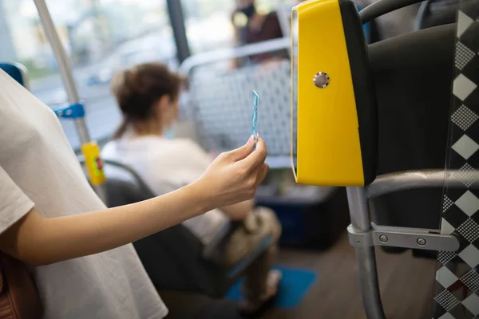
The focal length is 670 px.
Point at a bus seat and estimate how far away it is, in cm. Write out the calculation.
Position in the image: (412, 120)
Edges: (401, 250), (420, 30)
Span in the image = √((420 − 401)² + (250 − 30)²) = 221 px
Physical span ≈ 45.4 cm
Depth = focal length × physical span ÷ span in the image = 670 × 45.4 ÷ 221 = 137.6 cm
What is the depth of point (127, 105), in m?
2.623
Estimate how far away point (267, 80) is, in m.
3.458
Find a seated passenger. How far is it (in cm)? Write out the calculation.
Position in the image: (186, 168)
Edges: (116, 75), (275, 293)
Span in the image = √((275 − 116)² + (293 − 75)²) = 270 px
Physical span ≈ 103.9 cm
Depth = focal length × physical span ÷ span in the image = 670 × 103.9 ÷ 270 = 257.8 cm
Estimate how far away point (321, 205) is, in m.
3.253
